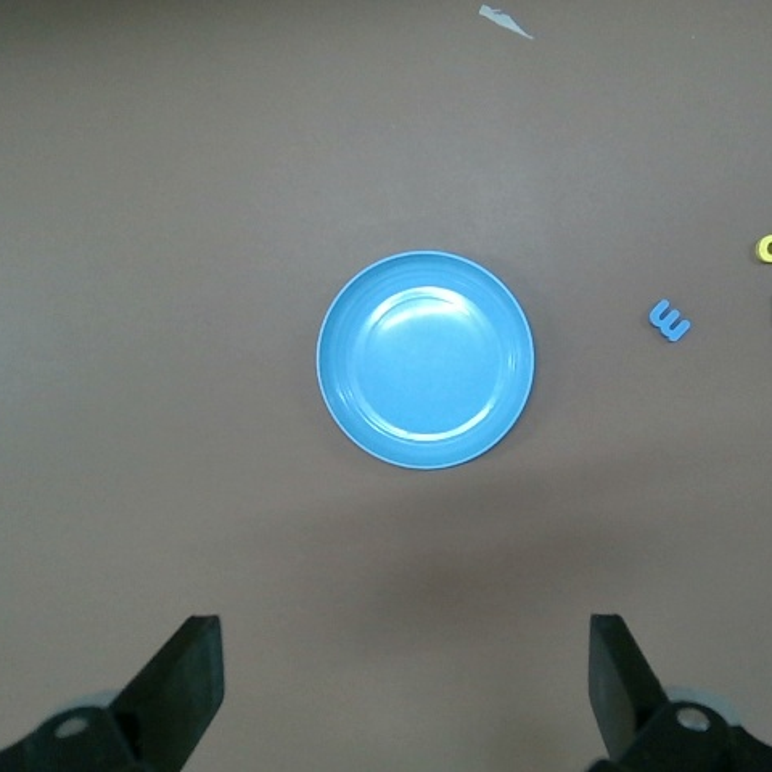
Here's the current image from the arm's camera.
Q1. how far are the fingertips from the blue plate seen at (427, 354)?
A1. 43.0 centimetres

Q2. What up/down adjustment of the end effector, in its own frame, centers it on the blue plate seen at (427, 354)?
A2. 6.1 centimetres up

